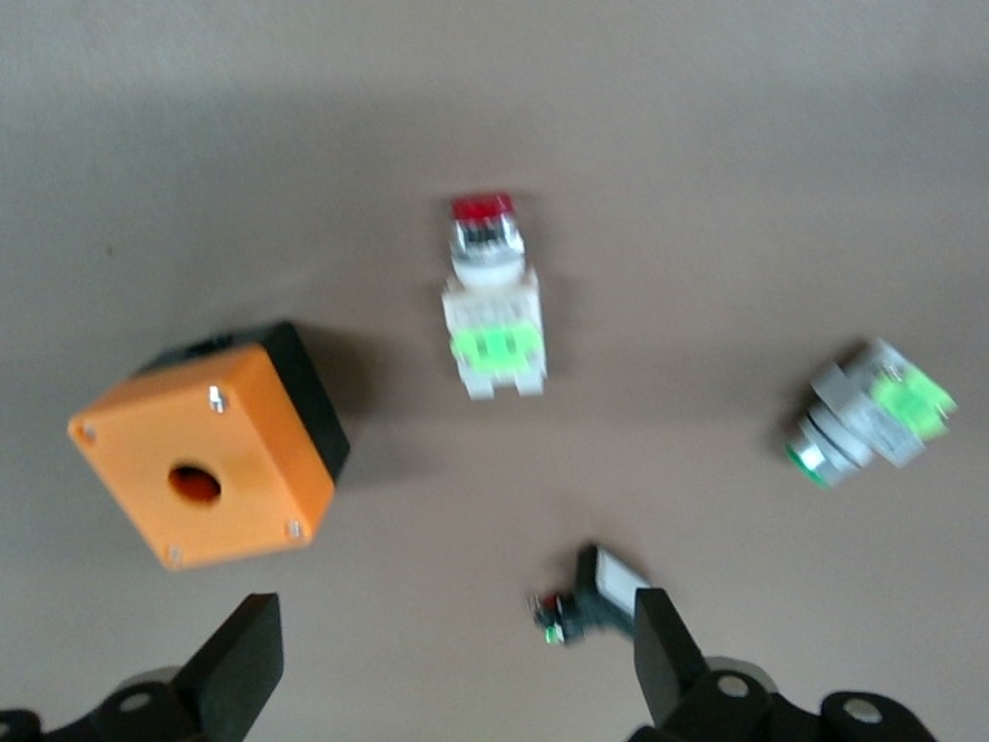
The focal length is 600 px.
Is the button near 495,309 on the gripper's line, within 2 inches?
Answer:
No
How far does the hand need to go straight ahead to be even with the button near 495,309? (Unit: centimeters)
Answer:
The button near 495,309: 7.8 centimeters.
